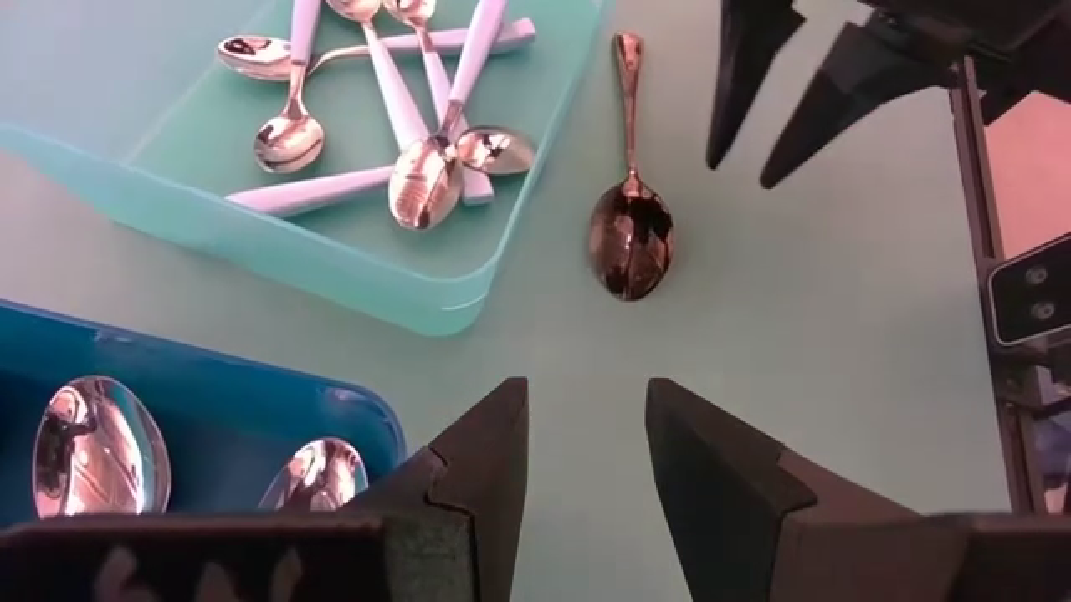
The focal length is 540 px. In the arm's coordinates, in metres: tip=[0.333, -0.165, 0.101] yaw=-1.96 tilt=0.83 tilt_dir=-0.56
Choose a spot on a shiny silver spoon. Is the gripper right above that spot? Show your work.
Shiny silver spoon: pixel (102, 465)
Where the gripper would land: (515, 481)
Gap right in the image ≈ -0.131 m
Gap up in the image ≈ -0.003 m
Image right, in the arm's axes = (cos(yaw), sin(yaw)) = (cos(-1.96), sin(-1.96)) = (-0.379, -0.925)
Image up, in the arm's axes = (-sin(yaw), cos(yaw)) = (0.925, -0.379)
Move = gap right · image right + gap up · image up = -0.131 · (-0.379, -0.925) + (-0.003) · (0.925, -0.379) = (0.047, 0.122) m
New position = tip + move = (0.333, -0.165) + (0.047, 0.122) = (0.380, -0.043) m
Distance to move = √(0.047² + 0.122²) = 0.131 m
Lined up (within 0.02 m)? 0.131 ≥ 0.02, so no
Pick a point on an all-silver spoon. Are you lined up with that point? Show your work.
All-silver spoon: pixel (322, 479)
Where the gripper would land: (515, 481)
Gap right in the image ≈ -0.064 m
Gap up in the image ≈ -0.006 m
Image right, in the arm's axes = (cos(yaw), sin(yaw)) = (cos(-1.96), sin(-1.96)) = (-0.379, -0.925)
Image up, in the arm's axes = (-sin(yaw), cos(yaw)) = (0.925, -0.379)
Move = gap right · image right + gap up · image up = -0.064 · (-0.379, -0.925) + (-0.006) · (0.925, -0.379) = (0.019, 0.061) m
New position = tip + move = (0.333, -0.165) + (0.019, 0.061) = (0.352, -0.104) m
Distance to move = √(0.019² + 0.061²) = 0.064 m
Lined up (within 0.02 m)? 0.064 ≥ 0.02, so no
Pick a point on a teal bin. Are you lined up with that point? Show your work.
Teal bin: pixel (131, 117)
Where the gripper would land: (515, 481)
Gap right in the image ≈ -0.179 m
Gap up in the image ≈ 0.151 m
Image right, in the arm's axes = (cos(yaw), sin(yaw)) = (cos(-1.96), sin(-1.96)) = (-0.379, -0.925)
Image up, in the arm's axes = (-sin(yaw), cos(yaw)) = (0.925, -0.379)
Move = gap right · image right + gap up · image up = -0.179 · (-0.379, -0.925) + 0.151 · (0.925, -0.379) = (0.208, 0.108) m
New position = tip + move = (0.333, -0.165) + (0.208, 0.108) = (0.541, -0.057) m
Distance to move = √(0.208² + 0.108²) = 0.234 m
Lined up (within 0.02 m)? 0.234 ≥ 0.02, so no
